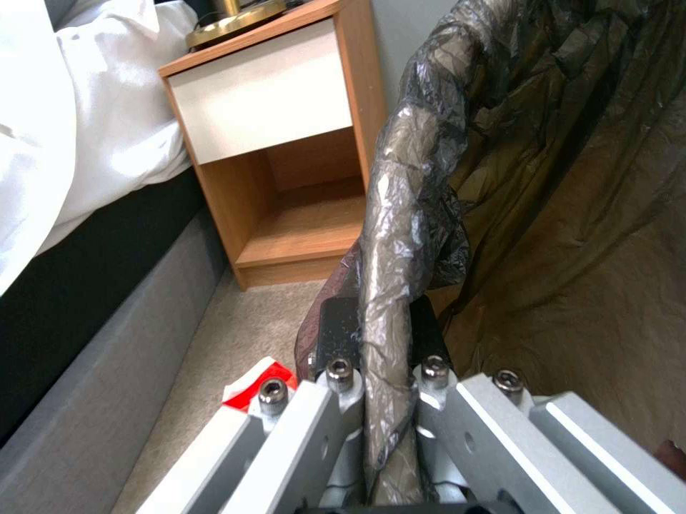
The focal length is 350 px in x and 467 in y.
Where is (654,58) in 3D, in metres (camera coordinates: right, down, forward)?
(0.147, -0.071, 0.163)

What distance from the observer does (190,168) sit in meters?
0.764

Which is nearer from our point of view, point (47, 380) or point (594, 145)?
point (594, 145)

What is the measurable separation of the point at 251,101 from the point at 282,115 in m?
0.062

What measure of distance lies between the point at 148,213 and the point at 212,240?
0.590 feet

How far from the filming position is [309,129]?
65.7cm

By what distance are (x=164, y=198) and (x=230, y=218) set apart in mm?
153

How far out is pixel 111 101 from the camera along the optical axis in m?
0.594

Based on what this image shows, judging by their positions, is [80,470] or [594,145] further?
[80,470]

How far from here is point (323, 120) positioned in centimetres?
64.2

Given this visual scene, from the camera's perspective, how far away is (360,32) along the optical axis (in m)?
0.669

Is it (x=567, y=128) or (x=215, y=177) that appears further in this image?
(x=215, y=177)

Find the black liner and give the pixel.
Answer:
(401,235)

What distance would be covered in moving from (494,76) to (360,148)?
50.5cm

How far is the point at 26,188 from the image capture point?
41.8cm

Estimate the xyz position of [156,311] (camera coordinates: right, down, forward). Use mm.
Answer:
(-346, 72, 649)

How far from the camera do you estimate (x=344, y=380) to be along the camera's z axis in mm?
99

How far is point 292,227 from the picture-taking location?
2.844 ft
